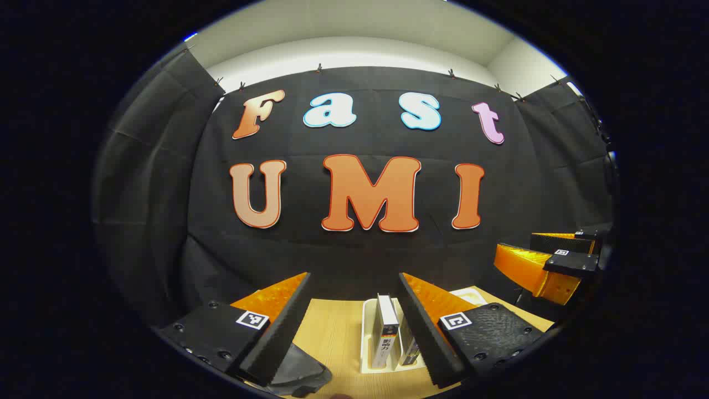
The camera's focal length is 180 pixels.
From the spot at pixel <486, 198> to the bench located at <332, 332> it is 923 millimeters.
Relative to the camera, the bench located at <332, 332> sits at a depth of 482 millimeters.
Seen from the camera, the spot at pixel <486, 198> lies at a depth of 669 millimeters.
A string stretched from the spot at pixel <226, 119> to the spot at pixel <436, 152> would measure 1083 millimeters.
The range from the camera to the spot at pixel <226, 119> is 673 millimeters.
